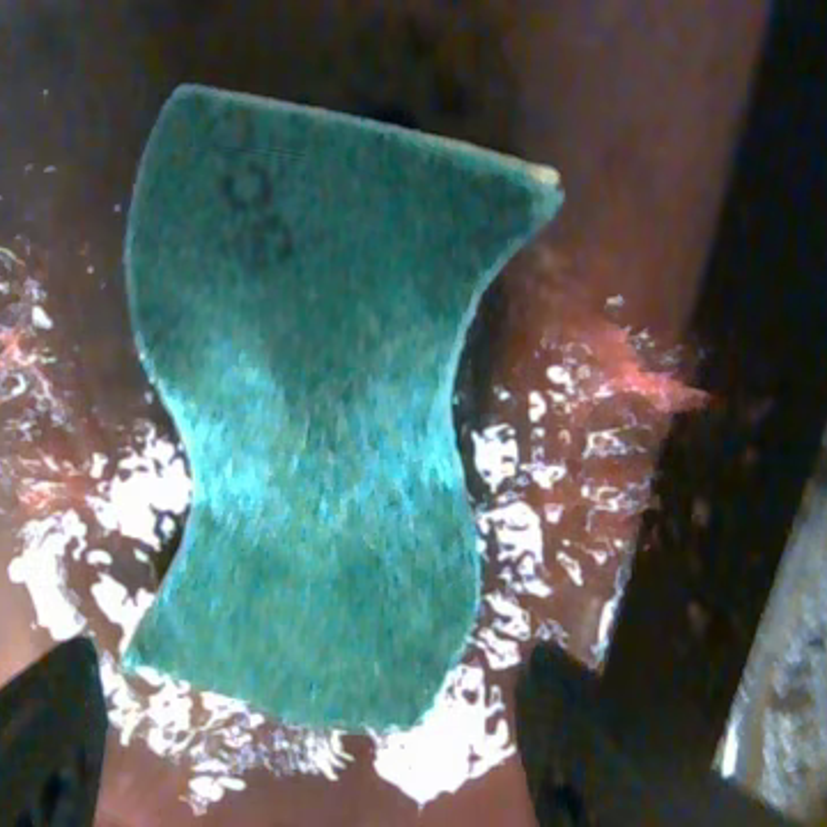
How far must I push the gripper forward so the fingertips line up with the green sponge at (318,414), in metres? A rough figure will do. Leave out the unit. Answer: 0.06
